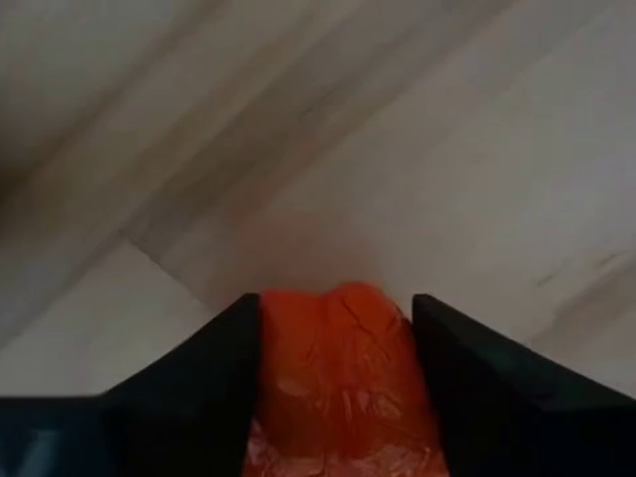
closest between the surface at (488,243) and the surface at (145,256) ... the surface at (145,256)
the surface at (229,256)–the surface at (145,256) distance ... 0.026m
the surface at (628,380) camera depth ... 0.196m
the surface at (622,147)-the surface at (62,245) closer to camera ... the surface at (62,245)
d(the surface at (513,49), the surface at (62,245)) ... 0.143m
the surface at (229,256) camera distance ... 0.134m
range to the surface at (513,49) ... 0.124m
